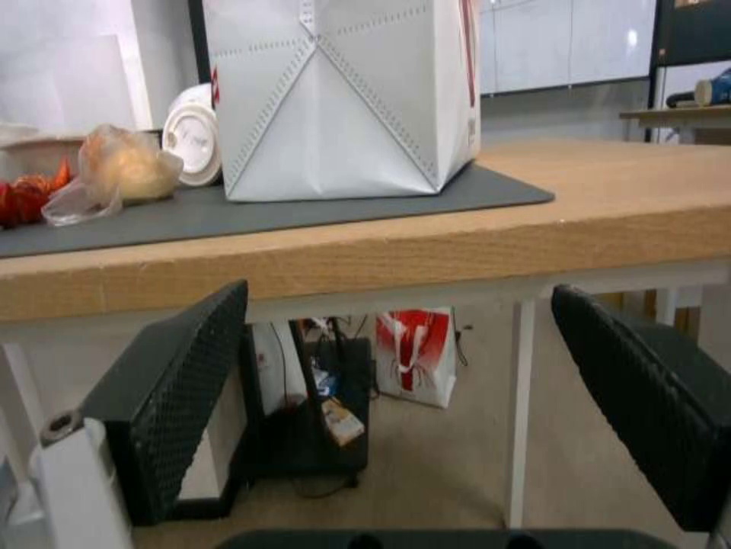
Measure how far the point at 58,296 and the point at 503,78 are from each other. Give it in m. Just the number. 2.65
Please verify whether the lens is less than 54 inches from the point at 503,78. No
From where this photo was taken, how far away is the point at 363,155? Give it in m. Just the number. 0.28
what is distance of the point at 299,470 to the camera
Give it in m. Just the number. 1.10
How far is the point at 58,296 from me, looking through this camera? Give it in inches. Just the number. 8
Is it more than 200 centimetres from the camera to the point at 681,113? No
